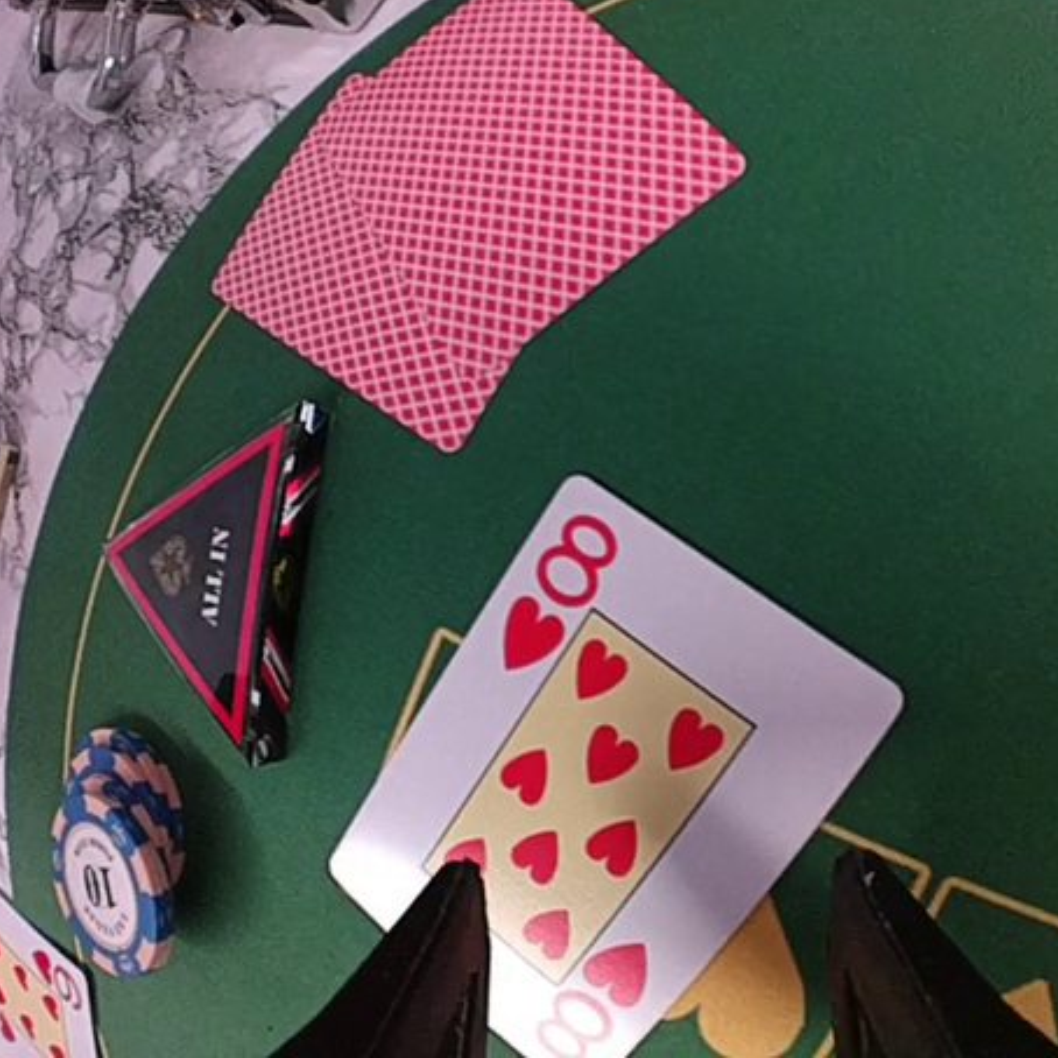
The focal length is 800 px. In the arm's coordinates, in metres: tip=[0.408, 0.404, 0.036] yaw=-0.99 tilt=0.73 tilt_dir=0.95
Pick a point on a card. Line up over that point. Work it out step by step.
Card: at (637, 737)
Going straight down, the gripper lands at: (699, 864)
Gap right in the picture ~ -0.009 m
Gap up in the picture ~ 0.020 m
Picture right, in the arm's axes = (cos(yaw), sin(yaw)) = (cos(-0.99), sin(-0.99)) = (0.549, -0.836)
Picture up, in the arm's axes = (-sin(yaw), cos(yaw)) = (0.836, 0.549)
Move = gap right * picture right + gap up * picture up = -0.009 * (0.549, -0.836) + 0.020 * (0.836, 0.549) = (0.012, 0.019) m
Goal = tip + move = (0.408, 0.404) + (0.012, 0.019) = (0.420, 0.423) m
Length of the move = sqrt(0.012**2 + 0.019**2) = 0.022 m
Lined up before moving (within 0.02 m)? 0.022 >= 0.02, so no
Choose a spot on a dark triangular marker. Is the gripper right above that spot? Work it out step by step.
Dark triangular marker: at (208, 567)
Going straight down, the gripper lands at: (699, 864)
Gap right in the picture ~ -0.093 m
Gap up in the picture ~ 0.048 m
Picture right, in the arm's axes = (cos(yaw), sin(yaw)) = (cos(-0.99), sin(-0.99)) = (0.549, -0.836)
Picture up, in the arm's axes = (-sin(yaw), cos(yaw)) = (0.836, 0.549)
Move = gap right * picture right + gap up * picture up = -0.093 * (0.549, -0.836) + 0.048 * (0.836, 0.549) = (-0.011, 0.104) m
Goal = tip + move = (0.408, 0.404) + (-0.011, 0.104) = (0.397, 0.508) m
Length of the move = sqrt((-0.011)**2 + 0.104**2) = 0.105 m
Lined up (within 0.02 m)? 0.105 >= 0.02, so no
